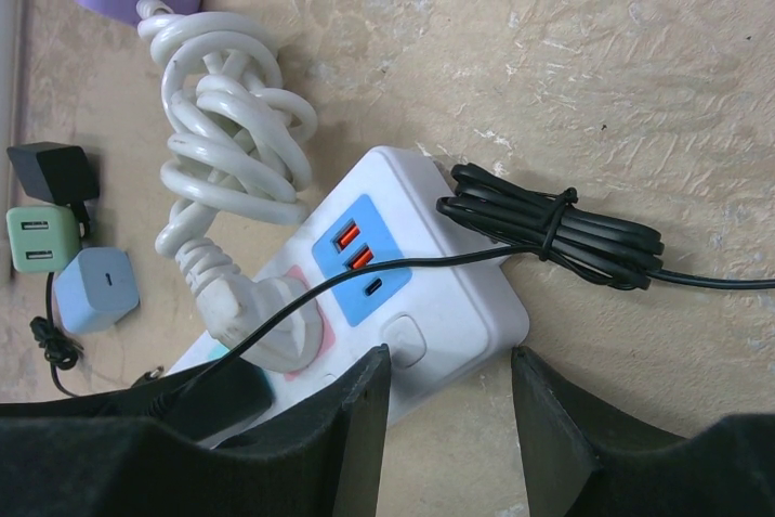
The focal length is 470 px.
how far the blue charger cube from gripper fingers
a: 50.7 cm
b: 103.2 cm
c: 24.9 cm
c: 24.9 cm

